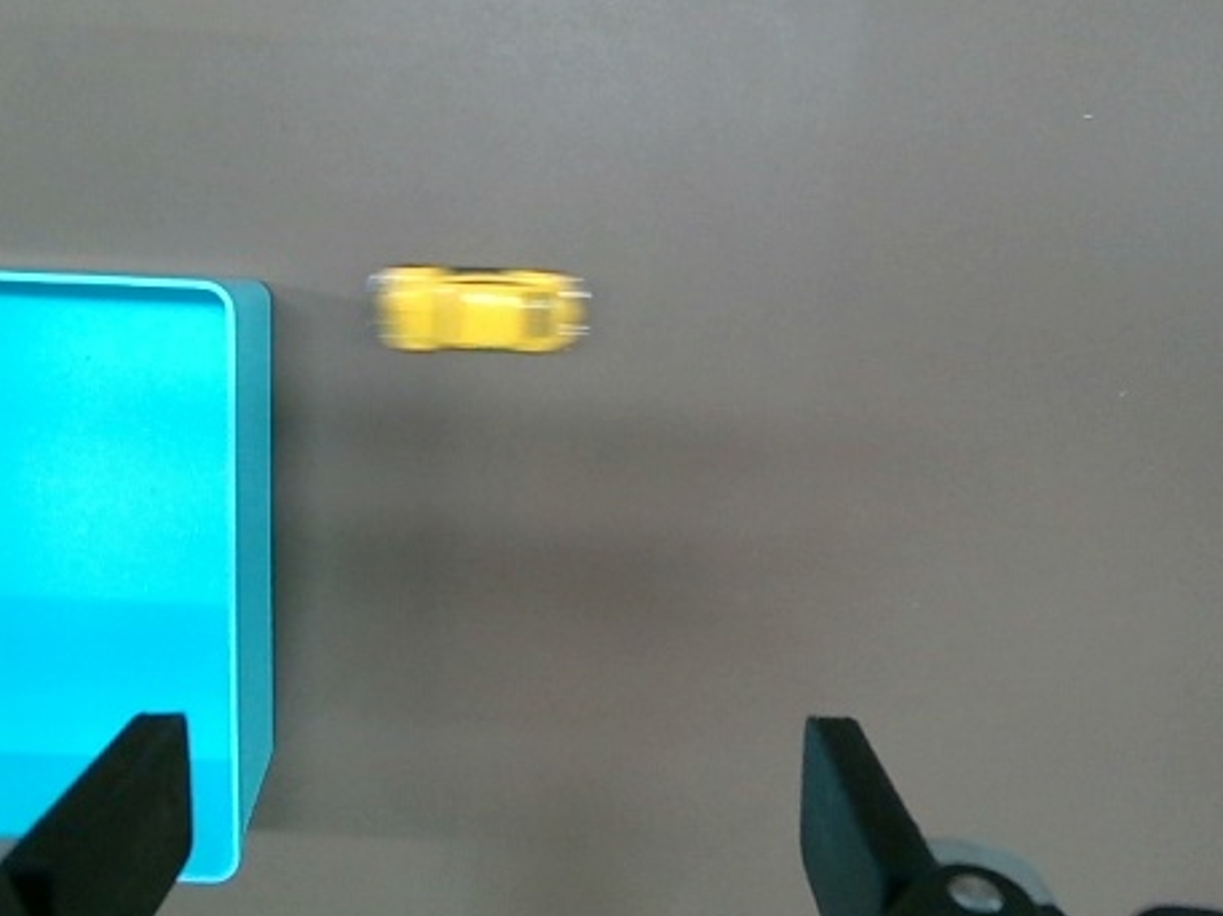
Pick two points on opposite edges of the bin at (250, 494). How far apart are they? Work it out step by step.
True size ≈ 31.9 cm
Opposite edges: (2, 271), (2, 836)
Size in the image = 836 - 271 = 565 px
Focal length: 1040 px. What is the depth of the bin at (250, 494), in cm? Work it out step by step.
Distance = focal length * true size / size in the image = 1040 * 31.9 / 565 = 58.7 cm
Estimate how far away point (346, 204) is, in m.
0.588
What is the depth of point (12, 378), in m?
0.601
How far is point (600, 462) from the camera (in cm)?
61.4
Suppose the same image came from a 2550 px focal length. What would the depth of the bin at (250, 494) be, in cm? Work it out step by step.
Distance = focal length * true size / size in the image = 2550 * 31.9 / 565 = 144.0 cm
